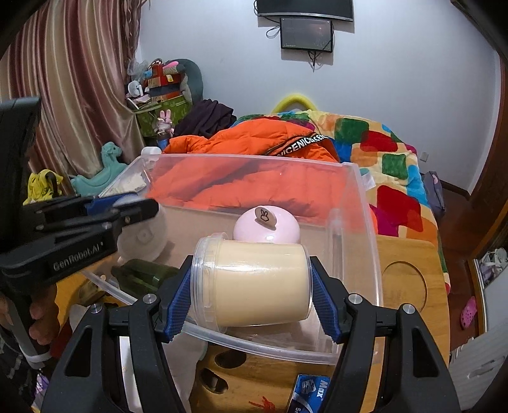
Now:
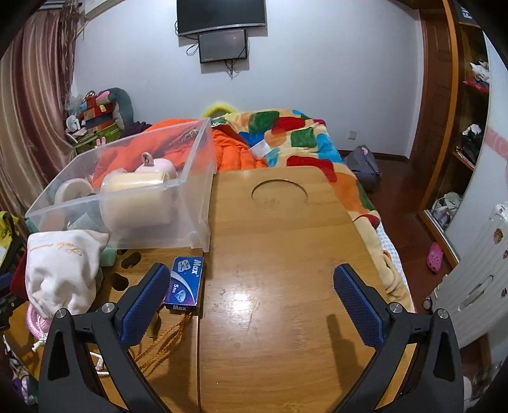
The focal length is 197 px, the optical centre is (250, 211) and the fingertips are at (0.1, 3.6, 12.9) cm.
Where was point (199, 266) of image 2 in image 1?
[325, 388]
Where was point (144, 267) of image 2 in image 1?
[251, 372]
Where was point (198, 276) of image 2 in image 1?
[322, 399]
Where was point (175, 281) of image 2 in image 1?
[297, 404]
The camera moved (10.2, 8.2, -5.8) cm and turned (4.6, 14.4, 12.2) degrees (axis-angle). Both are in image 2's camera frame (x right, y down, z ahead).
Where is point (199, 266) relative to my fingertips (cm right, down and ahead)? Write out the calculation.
Same point in image 1: (325, 388)
Lens distortion: too large to triangulate
Estimated depth ≈ 15.4 cm
Right of the camera ≈ -4.1 cm
Down from the camera ≈ 4.6 cm
Offset = (right, down, depth) - fingertips = (-4.1, 4.6, 15.4) - (0.1, 3.6, 12.9) = (-4.2, 1.0, 2.5) cm
Is that point where the fingertips would close? no
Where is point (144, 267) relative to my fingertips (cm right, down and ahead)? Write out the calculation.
Same point in image 1: (251, 372)
Lens distortion: too large to triangulate
Estimated depth ≈ 16.3 cm
Right of the camera ≈ -10.0 cm
Down from the camera ≈ 5.4 cm
Offset = (right, down, depth) - fingertips = (-10.0, 5.4, 16.3) - (0.1, 3.6, 12.9) = (-10.1, 1.8, 3.4) cm
Is that point where the fingertips would close? no
